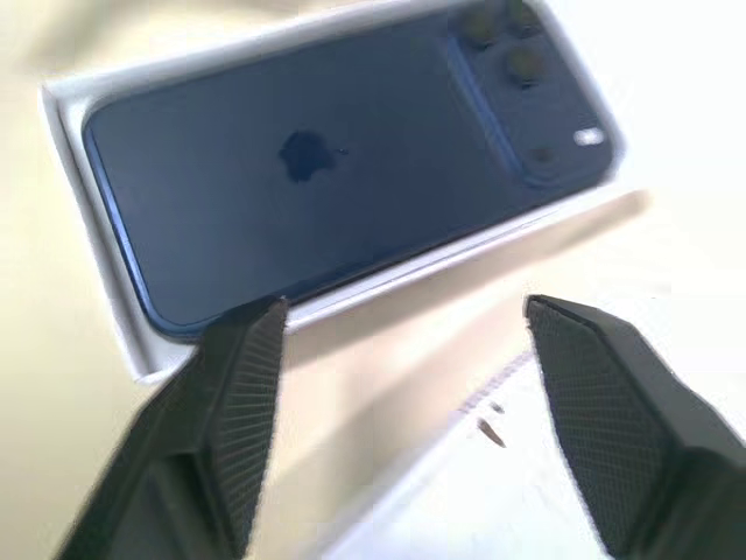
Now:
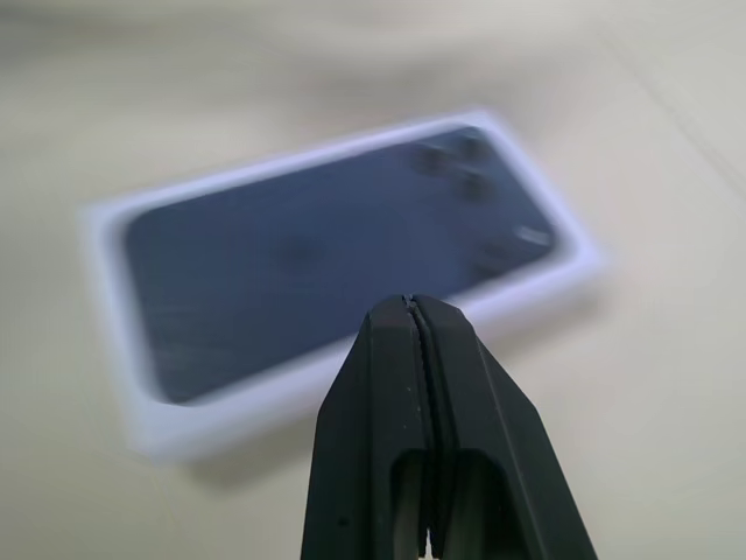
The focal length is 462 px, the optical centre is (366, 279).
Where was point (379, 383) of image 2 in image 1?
on the gripper
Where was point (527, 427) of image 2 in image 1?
on the gripper
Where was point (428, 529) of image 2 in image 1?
on the gripper
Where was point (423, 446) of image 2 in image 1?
on the gripper
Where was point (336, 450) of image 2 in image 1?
on the gripper
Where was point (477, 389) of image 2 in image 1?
on the gripper
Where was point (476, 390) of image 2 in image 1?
on the gripper
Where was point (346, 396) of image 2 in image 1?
on the gripper
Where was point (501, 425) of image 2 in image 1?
on the gripper
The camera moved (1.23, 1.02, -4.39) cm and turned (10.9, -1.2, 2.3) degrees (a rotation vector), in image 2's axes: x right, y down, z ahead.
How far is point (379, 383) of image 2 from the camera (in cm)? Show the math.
Match in image 1: it moves with the camera, so can't triangulate
Depth by eye ≈ 6.6 cm
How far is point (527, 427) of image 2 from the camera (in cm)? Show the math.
Match in image 1: it moves with the camera, so can't triangulate
Depth by eye ≈ 6.3 cm
